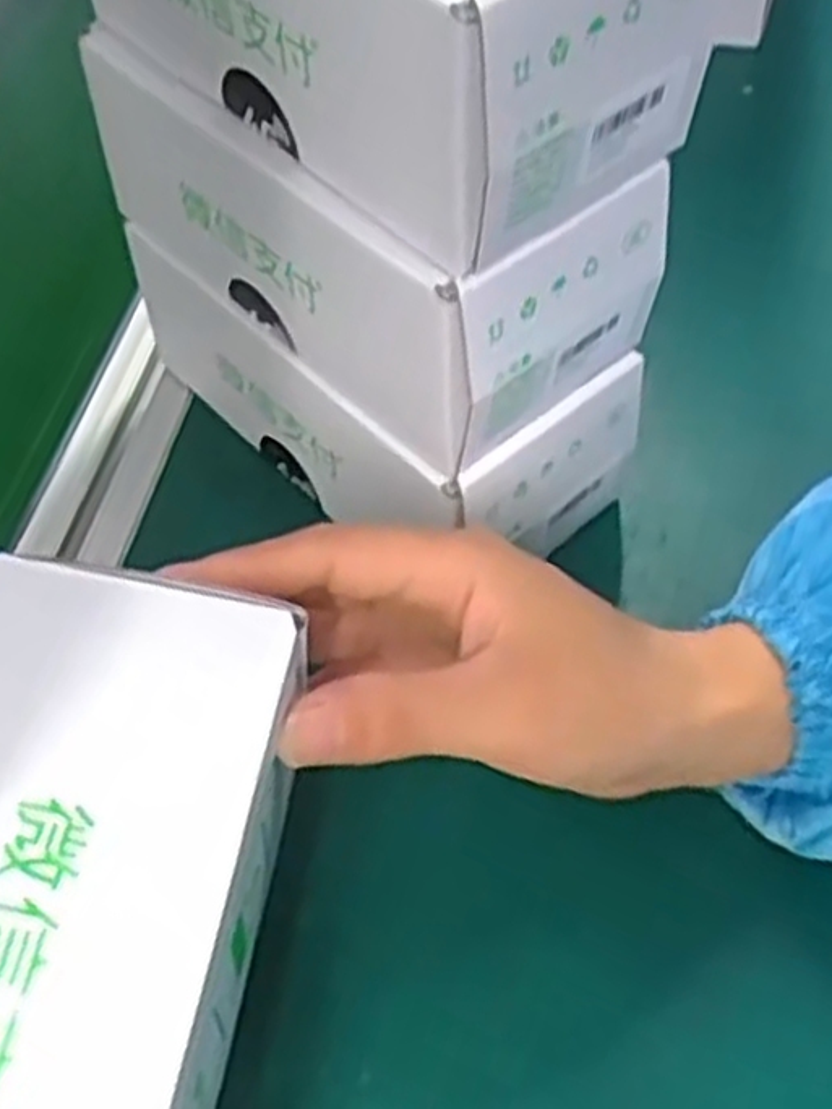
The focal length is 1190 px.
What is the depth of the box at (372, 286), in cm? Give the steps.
Opposite edges: (91, 106), (666, 243)
Actual size ≈ 19.2 cm
Size in pixels = √((666 − 91)² + (243 − 106)²) = 591 px
Depth = focal length × actual size ÷ size in pixels = 1190 × 19.2 ÷ 591 = 38.7 cm
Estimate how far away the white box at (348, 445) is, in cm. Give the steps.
Opposite edges: (154, 338), (632, 455)
Actual size ≈ 18.0 cm
Size in pixels = √((632 − 154)² + (455 − 338)²) = 492 px
Depth = focal length × actual size ÷ size in pixels = 1190 × 18.0 ÷ 492 = 43.5 cm
